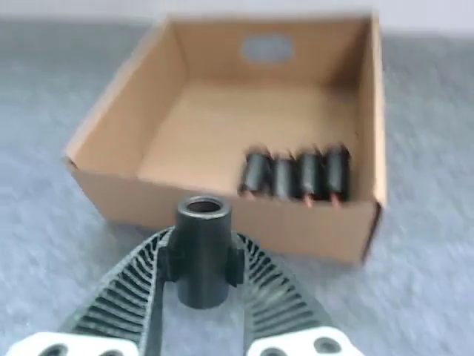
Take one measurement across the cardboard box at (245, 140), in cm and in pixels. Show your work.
Real size ≈ 19.3 cm
Edges: (68, 146), (384, 137)
Size in the image = √((384 - 68)² + (146 - 137)²) = 316 px
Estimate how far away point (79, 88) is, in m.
0.404
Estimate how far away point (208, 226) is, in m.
0.107
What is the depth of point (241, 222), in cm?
20.6
